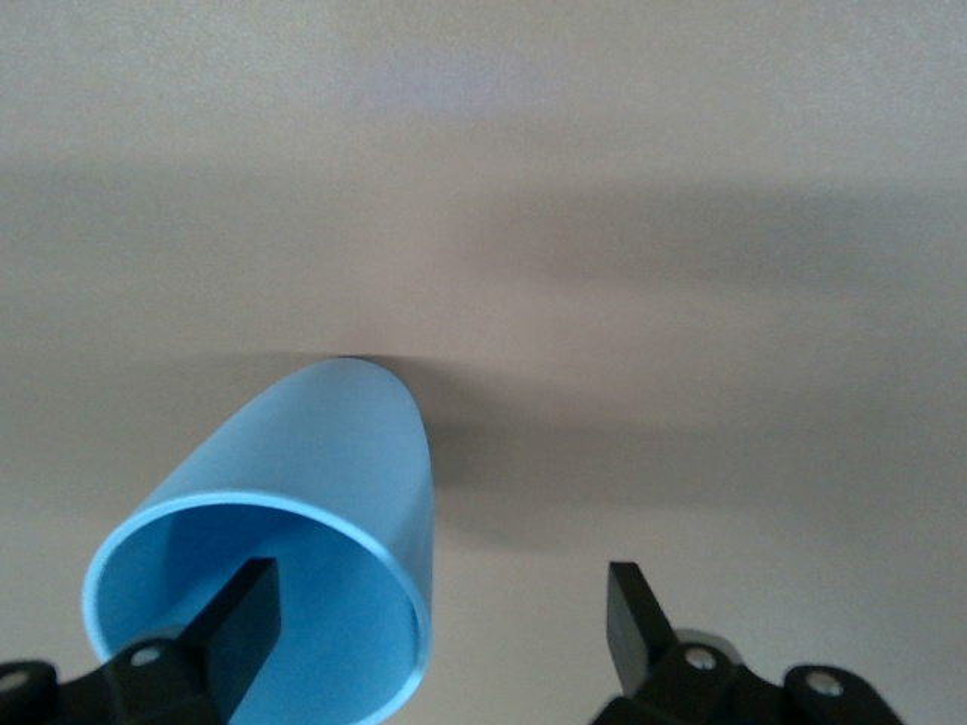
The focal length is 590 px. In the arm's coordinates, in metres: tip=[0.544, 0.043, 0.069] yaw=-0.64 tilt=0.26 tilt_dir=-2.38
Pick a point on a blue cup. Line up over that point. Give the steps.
Blue cup: pixel (310, 479)
Going straight down, the gripper lands at: (448, 577)
Error right in the picture ~ -0.027 m
Error up in the picture ~ 0.046 m
Picture right, in the arm's axes = (cos(yaw), sin(yaw)) = (cos(-0.64), sin(-0.64)) = (0.802, -0.597)
Picture up, in the arm's axes = (-sin(yaw), cos(yaw)) = (0.597, 0.802)
Move = error right * picture right + error up * picture up = -0.027 * (0.802, -0.597) + 0.046 * (0.597, 0.802) = (0.006, 0.053) m
Target = tip + move = (0.544, 0.043) + (0.006, 0.053) = (0.550, 0.096) m
Length of the move = sqrt(0.006**2 + 0.053**2) = 0.053 m
Already lined up (within 0.02 m)? 0.053 >= 0.02, so no
